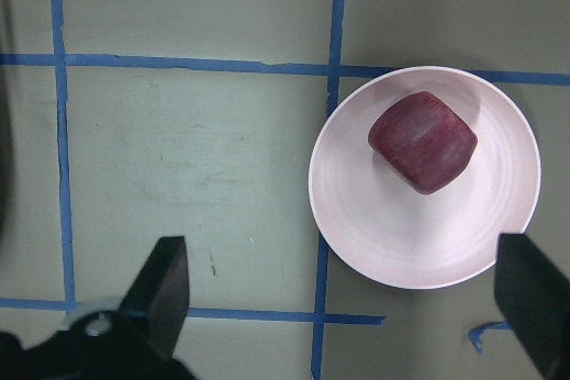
| the wide pale pink plate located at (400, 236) sideways correction | 7.1 cm to the right |
| the wide pale pink plate approach depth from the fingertips | 29.7 cm |
